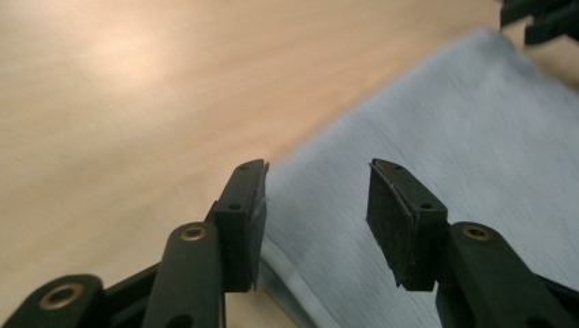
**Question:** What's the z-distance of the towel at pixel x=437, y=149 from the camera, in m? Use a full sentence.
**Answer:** The towel at pixel x=437, y=149 sits 0.202 m from the camera.

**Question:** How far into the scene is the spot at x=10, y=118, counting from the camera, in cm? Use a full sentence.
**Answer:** Relative to the camera, the spot at x=10, y=118 sits at a depth of 15.0 cm.

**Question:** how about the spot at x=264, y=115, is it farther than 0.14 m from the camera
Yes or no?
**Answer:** yes

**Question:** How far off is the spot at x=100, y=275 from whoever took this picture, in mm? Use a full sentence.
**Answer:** In camera coordinates, the spot at x=100, y=275 has a depth of 121 mm.

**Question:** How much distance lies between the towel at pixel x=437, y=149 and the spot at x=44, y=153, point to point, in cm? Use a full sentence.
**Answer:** The actual distance between the towel at pixel x=437, y=149 and the spot at x=44, y=153 is close to 22.9 cm.

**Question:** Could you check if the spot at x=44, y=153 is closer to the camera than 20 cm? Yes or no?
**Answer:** yes

